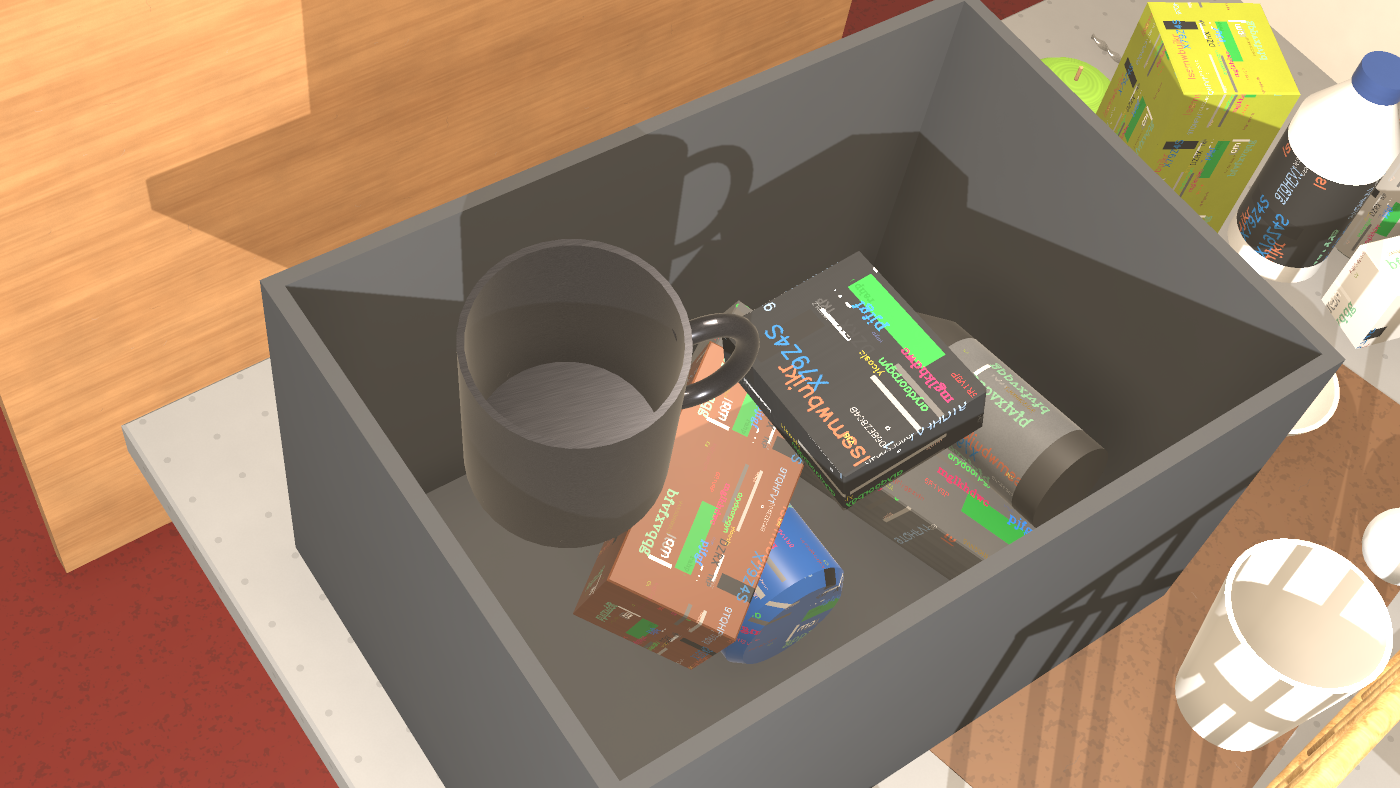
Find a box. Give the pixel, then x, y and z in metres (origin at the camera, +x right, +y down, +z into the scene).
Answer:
(698, 531), at (-0.001, 0.061, 0.738)

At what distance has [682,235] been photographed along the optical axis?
0.833 m

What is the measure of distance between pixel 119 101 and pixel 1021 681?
701 mm

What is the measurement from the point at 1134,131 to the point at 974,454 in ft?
0.696

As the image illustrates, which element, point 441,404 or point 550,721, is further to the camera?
point 441,404

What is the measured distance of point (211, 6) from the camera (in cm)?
110.5

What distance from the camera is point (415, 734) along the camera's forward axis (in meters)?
0.798

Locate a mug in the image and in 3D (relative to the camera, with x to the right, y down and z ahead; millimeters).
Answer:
(579,379), at (-54, -7, 752)

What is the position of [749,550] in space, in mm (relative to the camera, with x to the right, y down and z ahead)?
(22, 69, 741)

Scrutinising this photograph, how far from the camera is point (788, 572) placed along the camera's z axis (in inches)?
31.35

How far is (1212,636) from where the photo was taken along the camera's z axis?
81.1cm

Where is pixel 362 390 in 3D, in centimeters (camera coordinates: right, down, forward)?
(-15.4, -0.2, 76.6)

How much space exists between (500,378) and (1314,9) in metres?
0.813

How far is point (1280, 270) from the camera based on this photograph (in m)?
1.039

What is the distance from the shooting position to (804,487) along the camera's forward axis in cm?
91.0

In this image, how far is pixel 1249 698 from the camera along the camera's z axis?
80.2 centimetres

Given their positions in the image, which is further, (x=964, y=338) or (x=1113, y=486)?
(x=964, y=338)

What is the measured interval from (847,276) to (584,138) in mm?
770

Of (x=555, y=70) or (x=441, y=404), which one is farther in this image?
(x=555, y=70)
